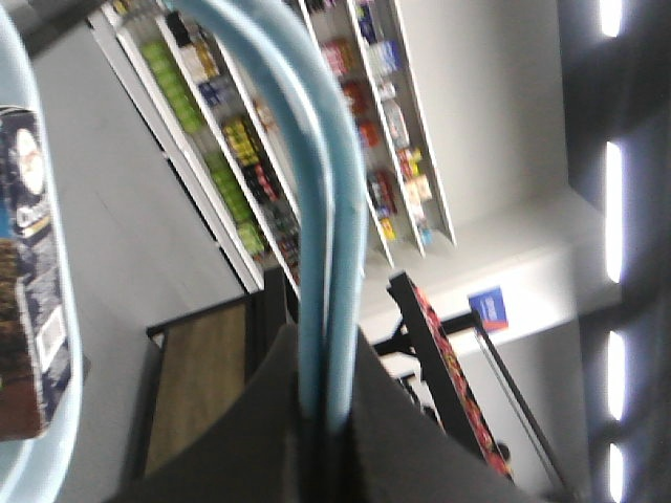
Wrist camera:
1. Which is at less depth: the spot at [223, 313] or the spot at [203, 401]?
The spot at [203, 401]
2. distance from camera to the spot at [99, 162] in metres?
Approx. 2.72 m
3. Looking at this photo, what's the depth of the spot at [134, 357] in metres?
Approx. 2.37 m
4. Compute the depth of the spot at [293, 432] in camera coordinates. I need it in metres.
Approx. 0.07 m
